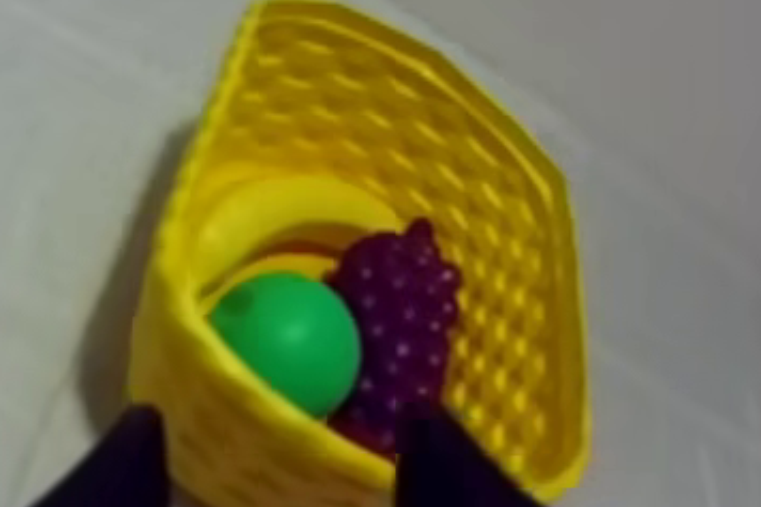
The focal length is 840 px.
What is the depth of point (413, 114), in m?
0.401
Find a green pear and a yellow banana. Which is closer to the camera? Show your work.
Green pear: pixel (287, 341), depth ~ 30.8 cm
Yellow banana: pixel (291, 212), depth ~ 37.9 cm
Depths: 30.8 < 37.9
Closer: green pear
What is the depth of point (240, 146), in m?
0.404
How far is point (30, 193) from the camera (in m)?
0.351
